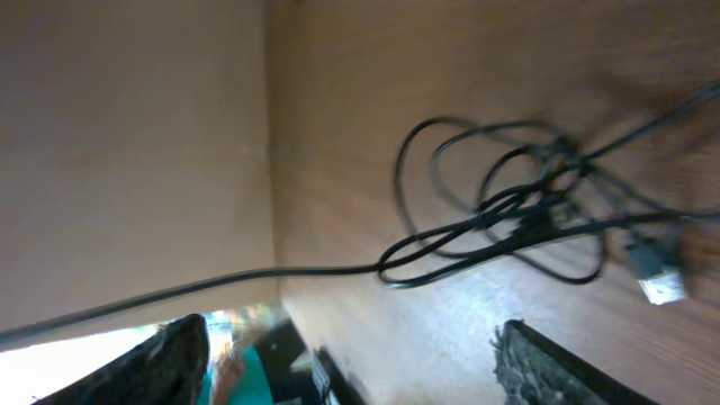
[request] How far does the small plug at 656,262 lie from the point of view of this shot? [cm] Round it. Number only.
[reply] 17
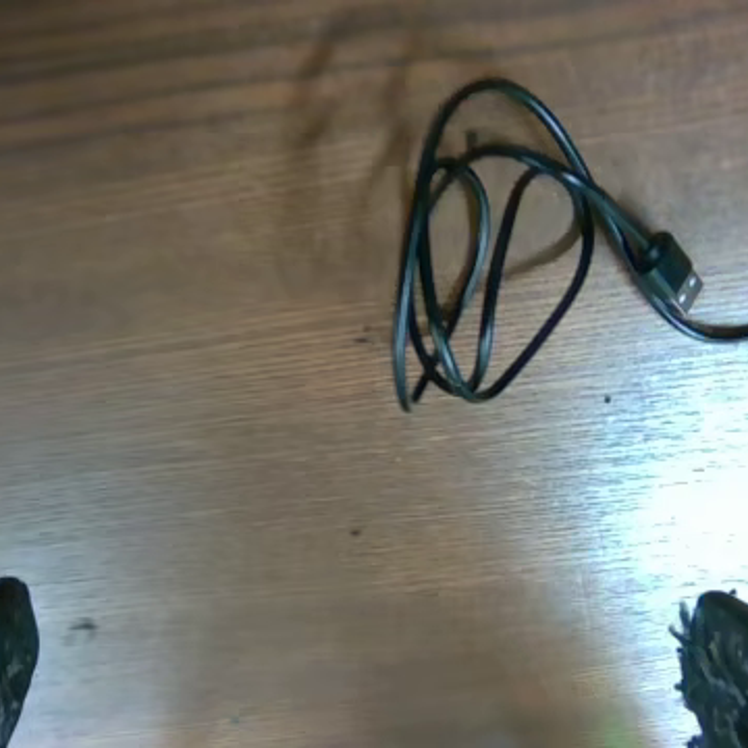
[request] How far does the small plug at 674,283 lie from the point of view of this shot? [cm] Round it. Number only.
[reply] 20
